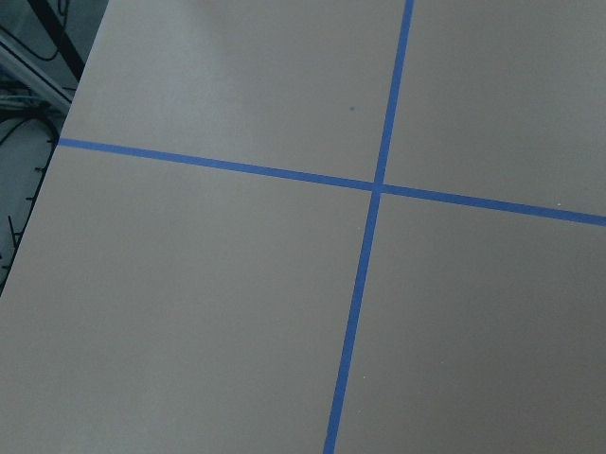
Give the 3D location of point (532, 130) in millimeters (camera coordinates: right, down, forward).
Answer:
(244, -105, 467)

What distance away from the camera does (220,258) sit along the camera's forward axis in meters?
0.479

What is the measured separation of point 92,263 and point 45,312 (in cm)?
7.3

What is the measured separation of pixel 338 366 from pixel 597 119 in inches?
14.69

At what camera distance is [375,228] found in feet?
1.520

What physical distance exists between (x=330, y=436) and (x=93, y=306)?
28.8 centimetres

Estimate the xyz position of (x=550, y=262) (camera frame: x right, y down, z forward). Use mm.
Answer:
(242, 33, 429)

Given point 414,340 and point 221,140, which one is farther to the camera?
point 221,140

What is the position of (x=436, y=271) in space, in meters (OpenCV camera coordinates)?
(0.135, 0.044, 0.443)

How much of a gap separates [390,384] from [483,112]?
0.305 meters

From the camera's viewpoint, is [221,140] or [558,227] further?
[221,140]

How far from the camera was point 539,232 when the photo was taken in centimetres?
43.8

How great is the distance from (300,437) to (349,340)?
10.3 centimetres

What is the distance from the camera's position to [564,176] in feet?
1.475

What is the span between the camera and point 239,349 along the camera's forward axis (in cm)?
44.9

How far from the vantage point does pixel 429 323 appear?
0.431 m

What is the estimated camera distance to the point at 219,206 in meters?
0.495

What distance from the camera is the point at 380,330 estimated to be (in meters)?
0.435

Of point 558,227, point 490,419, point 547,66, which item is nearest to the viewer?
point 490,419

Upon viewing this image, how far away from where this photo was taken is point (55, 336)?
48.0 centimetres

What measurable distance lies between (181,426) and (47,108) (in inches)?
53.23

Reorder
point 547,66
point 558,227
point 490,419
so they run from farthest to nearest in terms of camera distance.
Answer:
1. point 547,66
2. point 558,227
3. point 490,419

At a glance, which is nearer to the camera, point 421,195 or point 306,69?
point 421,195
